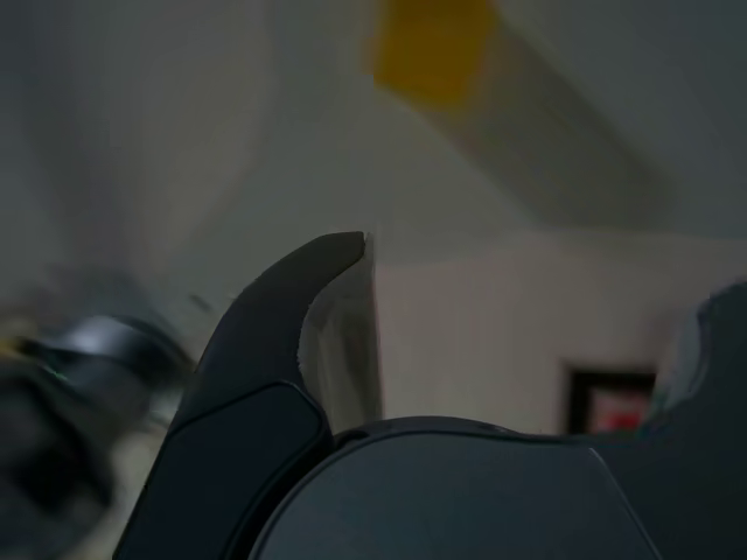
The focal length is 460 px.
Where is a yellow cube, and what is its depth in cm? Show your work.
Position in the image: (430, 48)
Edge pixels: (372, 54), (484, 54)
Apparent size = 484 - 372 = 112 px
Physical size ≈ 5.3 cm
Depth = focal length · physical size / apparent size = 460 · 5.3 / 112 = 21.8 cm
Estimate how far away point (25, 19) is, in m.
0.266
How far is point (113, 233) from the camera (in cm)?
31.1
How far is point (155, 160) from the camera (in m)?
0.279
